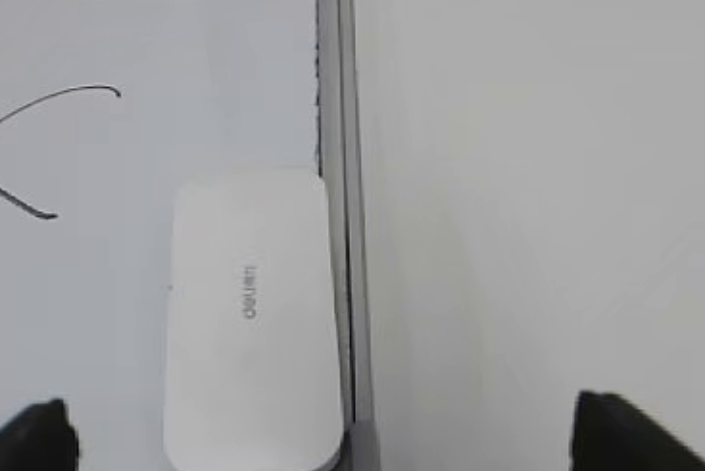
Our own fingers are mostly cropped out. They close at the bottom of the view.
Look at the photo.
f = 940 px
Can you tell how far the eraser at (248, 329) is from the camera?
About 34.2 centimeters
how much left or right till im lined up with the eraser at (248, 329)
Left 2.2 centimeters
